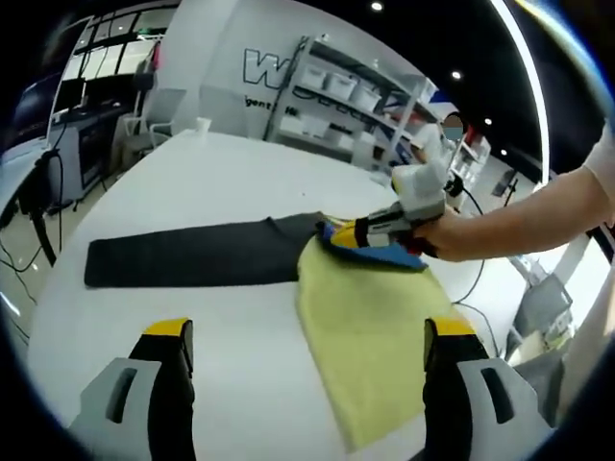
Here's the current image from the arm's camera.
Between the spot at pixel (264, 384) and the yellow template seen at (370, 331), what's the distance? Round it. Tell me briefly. Roughly 6 inches in a straight line.
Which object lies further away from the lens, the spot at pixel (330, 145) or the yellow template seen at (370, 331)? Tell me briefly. The farther one is the spot at pixel (330, 145).
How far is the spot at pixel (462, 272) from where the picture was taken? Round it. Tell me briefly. The camera is 21 inches from the spot at pixel (462, 272).
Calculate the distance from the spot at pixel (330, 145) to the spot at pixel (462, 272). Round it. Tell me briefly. 81 inches or so.
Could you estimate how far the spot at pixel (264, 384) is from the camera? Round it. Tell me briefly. Around 6 inches.
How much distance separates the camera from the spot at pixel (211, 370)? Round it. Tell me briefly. About 6 inches from the camera.
